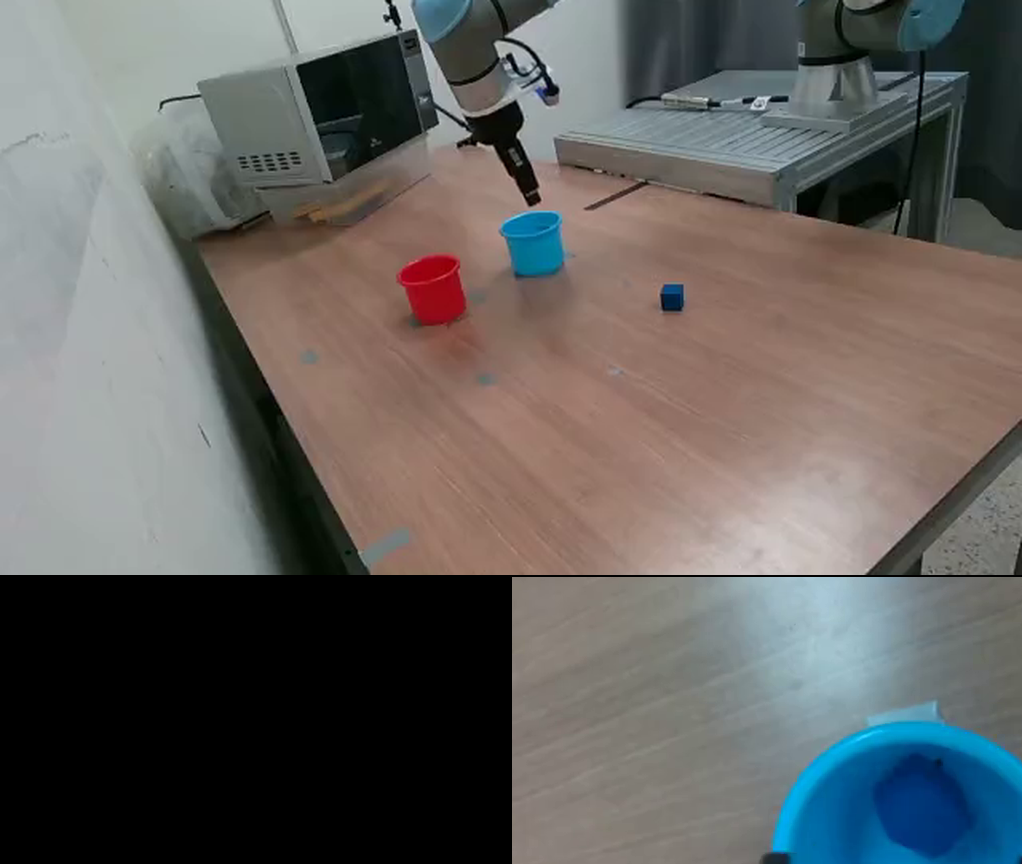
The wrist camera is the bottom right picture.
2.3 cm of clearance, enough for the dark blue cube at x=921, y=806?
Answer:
no
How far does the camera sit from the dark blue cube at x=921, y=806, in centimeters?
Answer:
25.6
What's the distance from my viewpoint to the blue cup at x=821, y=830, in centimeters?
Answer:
24.3
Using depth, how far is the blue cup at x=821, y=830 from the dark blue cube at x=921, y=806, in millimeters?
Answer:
45
